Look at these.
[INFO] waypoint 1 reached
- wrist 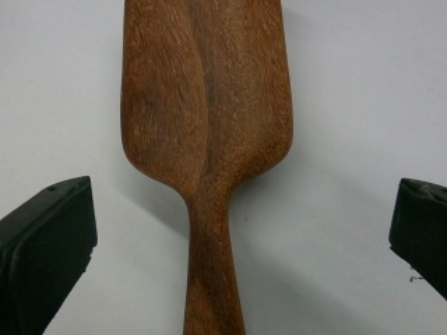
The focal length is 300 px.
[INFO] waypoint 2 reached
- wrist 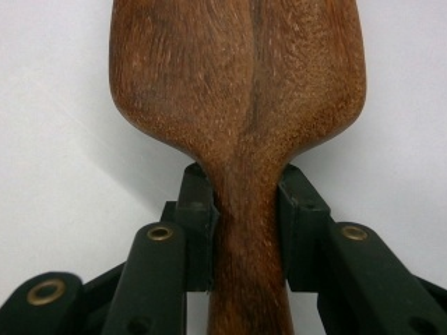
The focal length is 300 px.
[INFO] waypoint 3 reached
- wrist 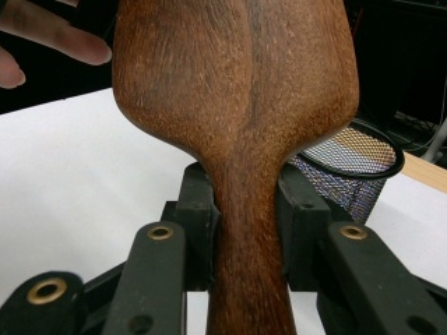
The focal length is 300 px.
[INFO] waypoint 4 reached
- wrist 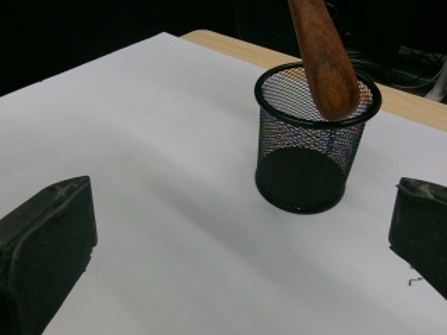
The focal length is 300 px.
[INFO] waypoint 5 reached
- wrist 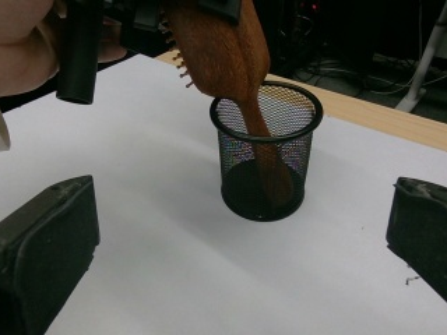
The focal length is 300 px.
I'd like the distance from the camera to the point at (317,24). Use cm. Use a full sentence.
From the viewpoint of this photo, the point at (317,24) is 184.0 cm away.
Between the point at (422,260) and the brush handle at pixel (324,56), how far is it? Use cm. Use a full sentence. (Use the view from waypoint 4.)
From the brush handle at pixel (324,56) to the point at (422,260) it is 12.3 cm.
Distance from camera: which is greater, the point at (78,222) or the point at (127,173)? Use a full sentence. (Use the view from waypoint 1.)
Of the pair the point at (78,222) and the point at (127,173), the one farther out is the point at (127,173).
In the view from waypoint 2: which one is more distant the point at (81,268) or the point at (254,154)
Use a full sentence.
From the camera's viewpoint, the farther of the point at (81,268) and the point at (254,154) is the point at (81,268).
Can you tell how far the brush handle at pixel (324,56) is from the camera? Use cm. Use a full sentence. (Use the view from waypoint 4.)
The distance from the camera to the brush handle at pixel (324,56) comes out to 16.6 cm.
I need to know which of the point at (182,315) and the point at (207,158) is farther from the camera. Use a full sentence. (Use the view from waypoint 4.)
Between the point at (182,315) and the point at (207,158), the object deeper in the scene is the point at (207,158).
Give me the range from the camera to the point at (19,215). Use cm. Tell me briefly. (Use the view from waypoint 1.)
The depth at the point at (19,215) is 6.4 cm.
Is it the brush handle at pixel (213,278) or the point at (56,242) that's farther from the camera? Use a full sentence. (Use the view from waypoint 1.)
Given the brush handle at pixel (213,278) and the point at (56,242), the farther one from the lens is the brush handle at pixel (213,278).
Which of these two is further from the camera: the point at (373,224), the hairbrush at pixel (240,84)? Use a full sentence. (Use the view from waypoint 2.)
Between the point at (373,224) and the hairbrush at pixel (240,84), the one lying at greater depth is the point at (373,224).
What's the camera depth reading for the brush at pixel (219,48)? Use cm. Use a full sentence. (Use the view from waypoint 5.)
The z-distance from the camera to the brush at pixel (219,48) is 22.8 cm.
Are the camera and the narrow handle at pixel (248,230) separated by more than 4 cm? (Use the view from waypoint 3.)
Yes.
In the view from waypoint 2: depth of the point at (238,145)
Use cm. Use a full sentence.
Relative to the camera, the point at (238,145) sits at a depth of 7.4 cm.
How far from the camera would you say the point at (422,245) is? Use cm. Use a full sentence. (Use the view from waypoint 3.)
The z-distance from the camera to the point at (422,245) is 28.9 cm.
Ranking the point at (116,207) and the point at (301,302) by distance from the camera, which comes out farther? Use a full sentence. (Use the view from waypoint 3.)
Of the point at (116,207) and the point at (301,302), the camera is farther from the point at (116,207).
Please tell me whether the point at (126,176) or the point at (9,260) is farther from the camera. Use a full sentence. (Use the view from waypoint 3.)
Seen from the camera, of the point at (126,176) and the point at (9,260) the further one is the point at (126,176).
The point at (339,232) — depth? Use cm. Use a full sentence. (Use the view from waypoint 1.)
From where the picture was taken, the point at (339,232) is about 15.1 cm away.
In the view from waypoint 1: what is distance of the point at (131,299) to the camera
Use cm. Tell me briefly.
The point at (131,299) is at a depth of 14.5 cm.
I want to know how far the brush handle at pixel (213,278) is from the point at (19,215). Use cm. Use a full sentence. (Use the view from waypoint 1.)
The 3D distance between the brush handle at pixel (213,278) and the point at (19,215) comes to 7.7 cm.
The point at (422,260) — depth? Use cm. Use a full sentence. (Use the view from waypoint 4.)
Seen from the camera, the point at (422,260) lies at a depth of 7.6 cm.
